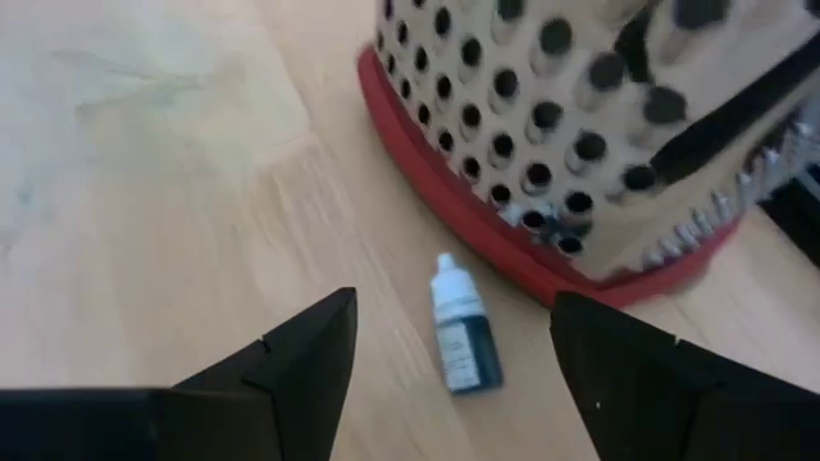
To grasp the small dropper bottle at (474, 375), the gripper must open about 0.6in.
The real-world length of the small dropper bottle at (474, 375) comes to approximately 1.8in.
